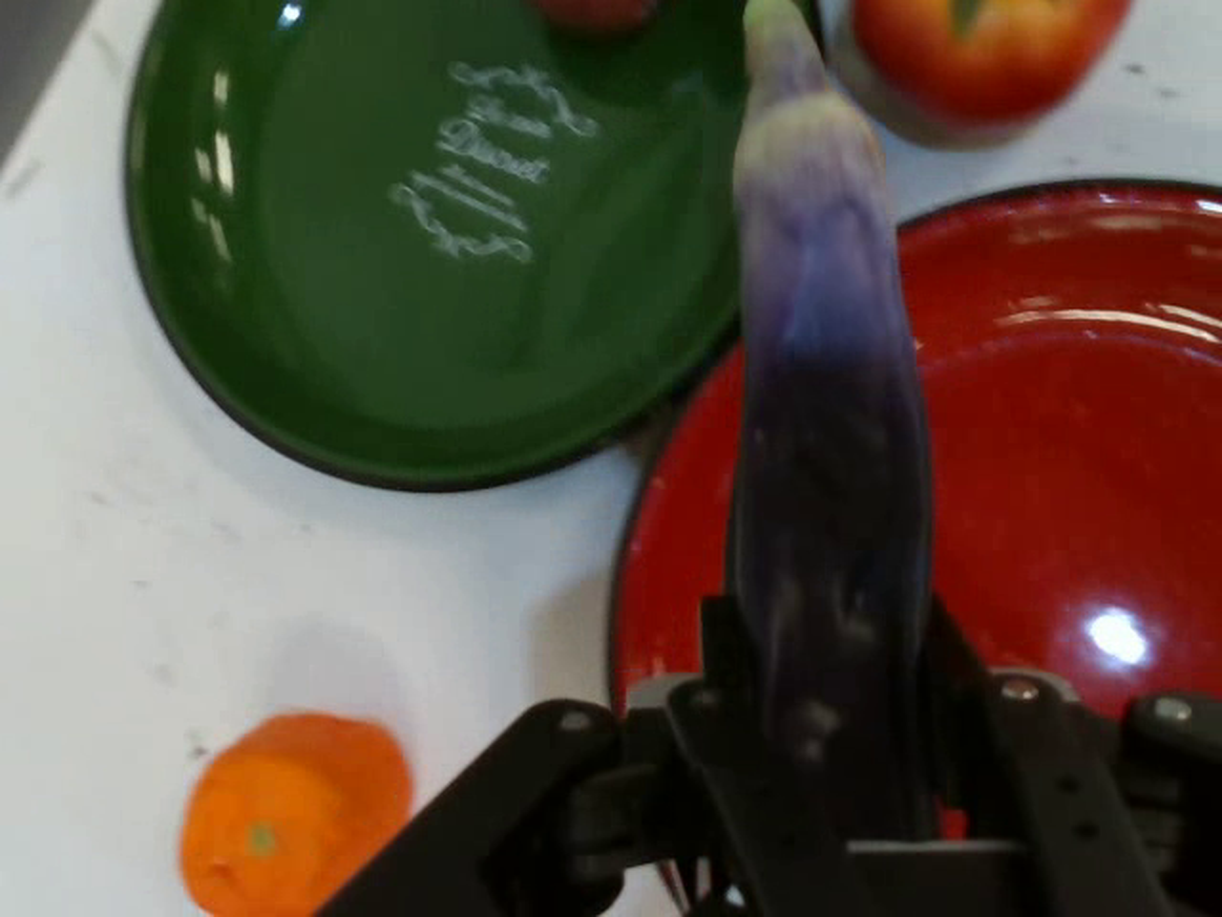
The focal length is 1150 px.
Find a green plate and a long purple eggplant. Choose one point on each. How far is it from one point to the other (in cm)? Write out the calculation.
Green plate: at (421, 251), depth ≈ 38.2 cm
Long purple eggplant: at (823, 440), depth ≈ 15.8 cm
Offset in the image plane ≈ 11.3 cm
Depth offset = 38.2 - 15.8 = 22.4 cm
Straight-line distance = sqrt(offset in the image plane^2 + depth offset^2) = sqrt(11.3^2 + 22.4^2) = 25.1 cm
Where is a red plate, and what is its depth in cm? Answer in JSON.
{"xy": [1068, 480], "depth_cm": 32.2}
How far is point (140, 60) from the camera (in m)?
0.384
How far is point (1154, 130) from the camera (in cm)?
32.7
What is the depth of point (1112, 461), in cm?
31.9
